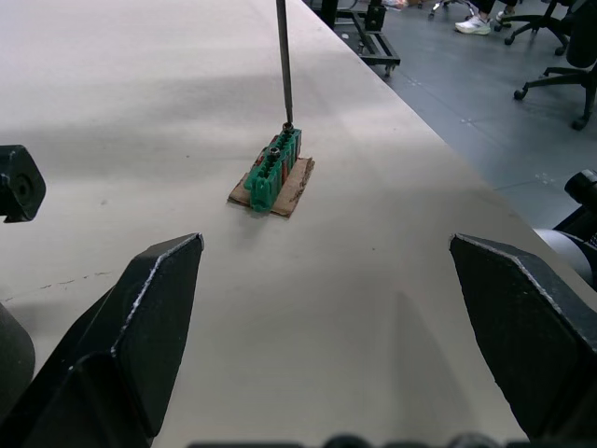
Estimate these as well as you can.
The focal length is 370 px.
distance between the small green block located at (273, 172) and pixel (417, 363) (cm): 8.7
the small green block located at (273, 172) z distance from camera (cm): 15.0
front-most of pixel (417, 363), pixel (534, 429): pixel (534, 429)
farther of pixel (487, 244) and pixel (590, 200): pixel (590, 200)
